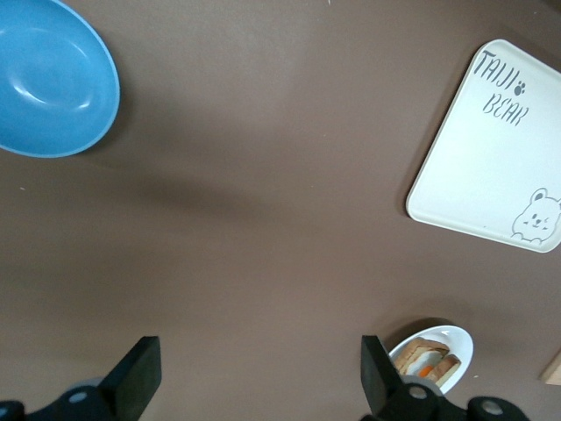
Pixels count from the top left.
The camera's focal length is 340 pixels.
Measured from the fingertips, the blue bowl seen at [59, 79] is 12.5 inches away.
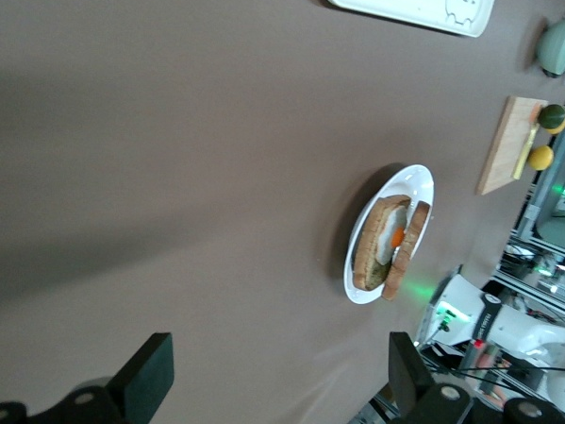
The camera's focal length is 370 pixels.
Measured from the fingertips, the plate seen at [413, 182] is 16.8 inches away.
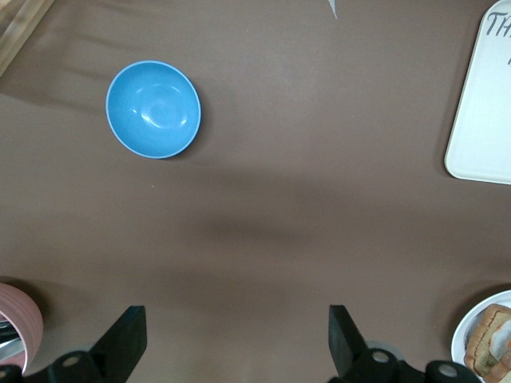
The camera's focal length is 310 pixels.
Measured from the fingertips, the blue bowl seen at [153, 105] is 15.6 inches away.
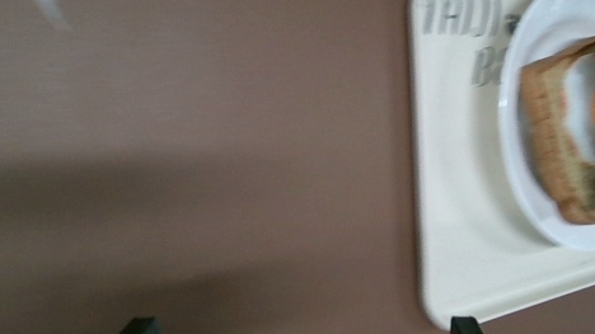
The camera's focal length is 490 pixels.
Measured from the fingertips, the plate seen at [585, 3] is 14.4 inches away.
